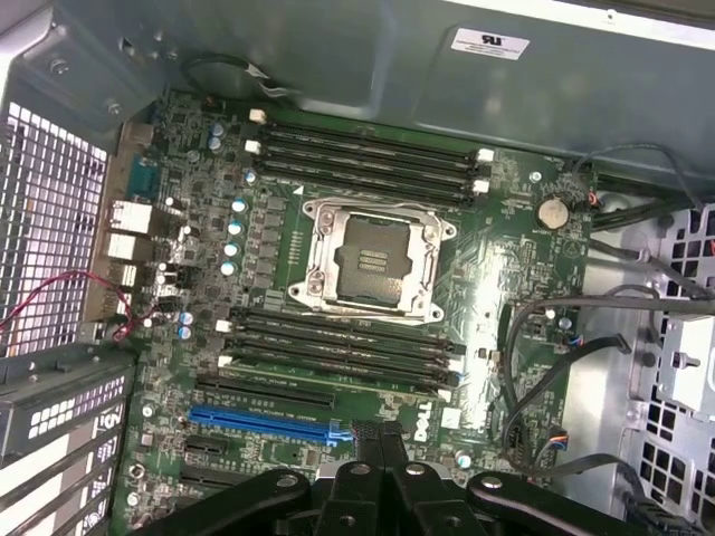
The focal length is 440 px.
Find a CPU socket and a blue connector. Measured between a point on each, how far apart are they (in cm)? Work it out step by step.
CPU socket: at (371, 268), depth ≈ 29.2 cm
Blue connector: at (212, 415), depth ≈ 28.1 cm
Offset across the image ≈ 13.9 cm
Depth offset = 29.2 - 28.1 = 1.1 cm
Distance = √(offset across the image² + depth offset²) = √(13.9² + 1.1²) = 13.9 cm
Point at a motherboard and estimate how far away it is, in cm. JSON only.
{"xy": [343, 265], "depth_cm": 29.2}
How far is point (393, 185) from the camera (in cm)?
29.4
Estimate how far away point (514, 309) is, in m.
0.30
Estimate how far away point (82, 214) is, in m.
0.24
